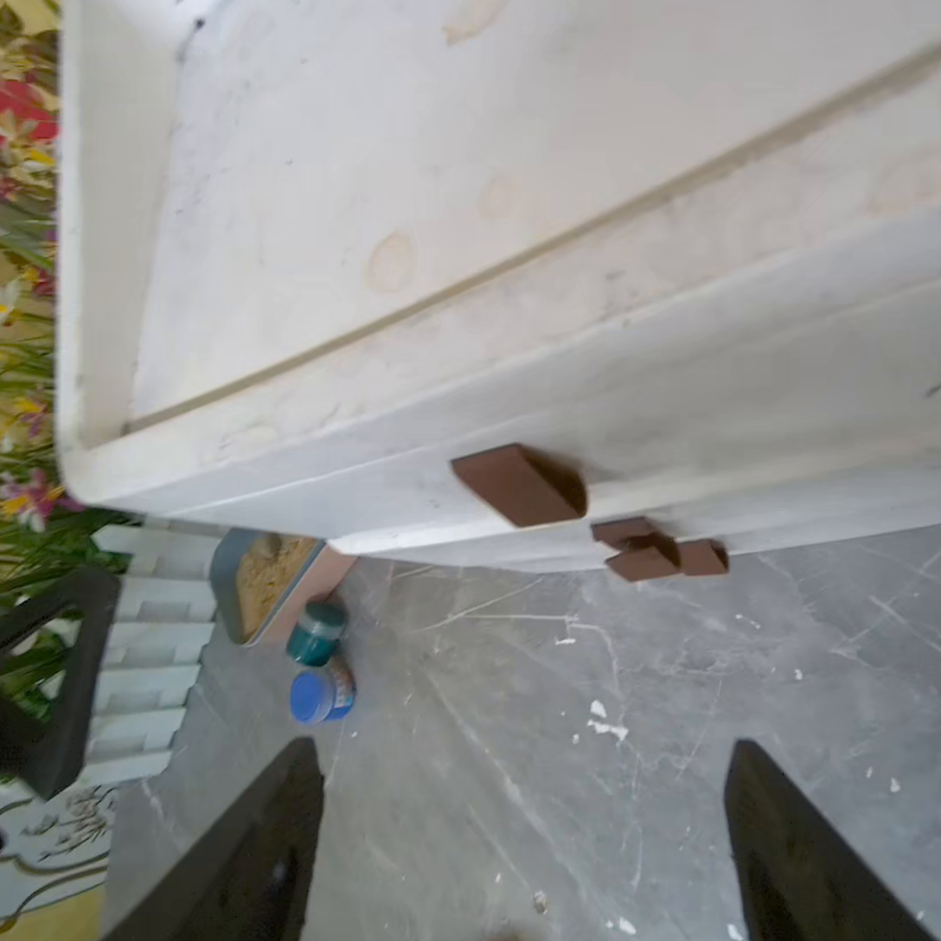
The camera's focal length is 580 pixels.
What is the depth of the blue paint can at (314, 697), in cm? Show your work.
Physical span ≈ 4.5 cm
Edges: (291, 709), (352, 680)
Span in the image = sqrt((352 - 291)^2 + (709 - 680)^2) = 68 px
Depth = focal length * physical span / span in the image = 580 * 4.5 / 68 = 38.4 cm
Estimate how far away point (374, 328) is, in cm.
12.7
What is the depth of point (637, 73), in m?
0.10
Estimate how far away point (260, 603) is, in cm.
43.1
